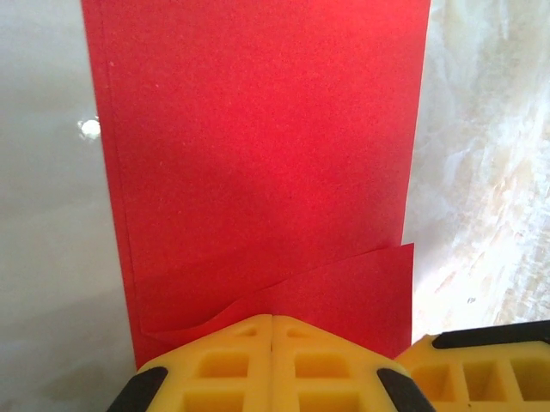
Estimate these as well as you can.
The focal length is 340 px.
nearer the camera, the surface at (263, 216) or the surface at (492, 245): surface at (263, 216)
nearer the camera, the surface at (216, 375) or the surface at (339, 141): surface at (216, 375)
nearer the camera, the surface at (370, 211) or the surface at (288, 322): surface at (288, 322)
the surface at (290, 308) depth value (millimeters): 97
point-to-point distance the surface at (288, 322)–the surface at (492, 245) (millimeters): 176
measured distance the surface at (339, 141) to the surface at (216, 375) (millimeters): 66
